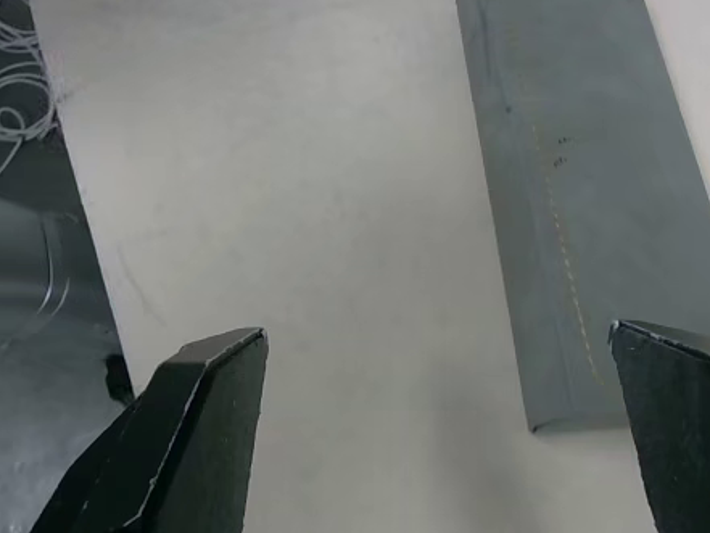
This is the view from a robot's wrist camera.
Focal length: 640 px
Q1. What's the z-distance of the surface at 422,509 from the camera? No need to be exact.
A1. I'd say 0.16 m.

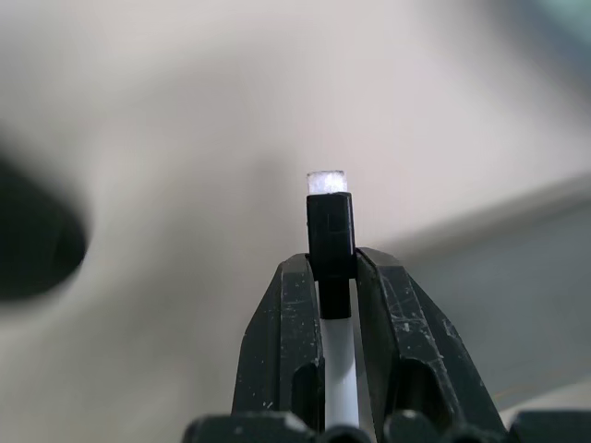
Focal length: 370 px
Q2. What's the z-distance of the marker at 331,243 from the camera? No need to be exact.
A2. I'd say 0.10 m.

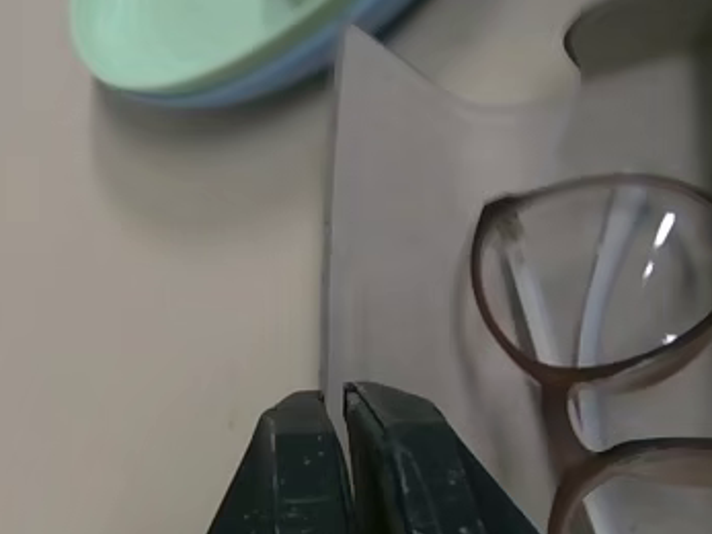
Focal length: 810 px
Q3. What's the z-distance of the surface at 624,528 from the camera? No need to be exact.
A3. I'd say 0.13 m.

